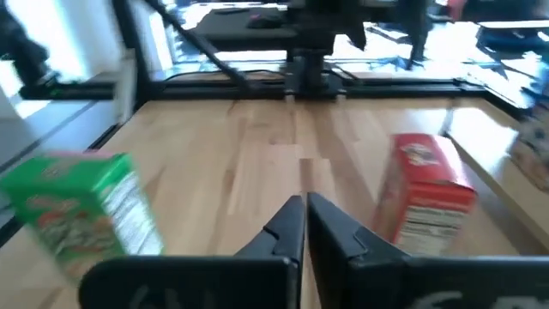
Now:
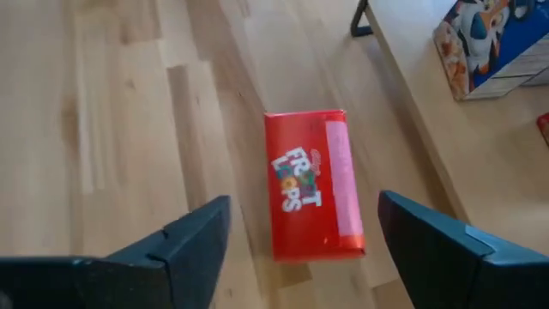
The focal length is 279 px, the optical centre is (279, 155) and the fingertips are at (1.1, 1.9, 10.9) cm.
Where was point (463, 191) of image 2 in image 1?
out of view
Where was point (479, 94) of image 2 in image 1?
out of view
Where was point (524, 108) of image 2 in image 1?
out of view
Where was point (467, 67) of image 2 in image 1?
[541, 163]
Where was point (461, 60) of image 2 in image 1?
[535, 160]
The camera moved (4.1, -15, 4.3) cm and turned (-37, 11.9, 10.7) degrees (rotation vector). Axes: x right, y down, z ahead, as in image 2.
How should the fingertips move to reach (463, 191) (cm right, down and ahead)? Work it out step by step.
Same point in image 1: out of view, so can't triangulate
Estimated depth ≈ 20.8 cm
Right of the camera ≈ 13.9 cm
Down from the camera ≈ 2.8 cm
From the fingertips = (right, down, depth) - fingertips = (13.9, 2.8, 20.8) - (1.1, 1.9, 10.9) = (12.8, 0.9, 9.9) cm
Between the fingers? no
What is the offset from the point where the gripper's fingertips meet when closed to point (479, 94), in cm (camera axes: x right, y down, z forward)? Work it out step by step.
Same point in image 1: out of view, so can't triangulate
Estimated depth ≈ 22.3 cm
Right of the camera = (x - centre x) × depth / focal length = (479 - 279) × 22.3 / 279 = 16.0 cm
Down from the camera = (y - centre y) × depth / focal length = (94 - 155) × 22.3 / 279 = -4.9 cm
From the fingertips = (right, down, depth) - fingertips = (16.0, -4.9, 22.3) - (1.1, 1.9, 10.9) = (14.9, -6.8, 11.4) cm
Between the fingers? no
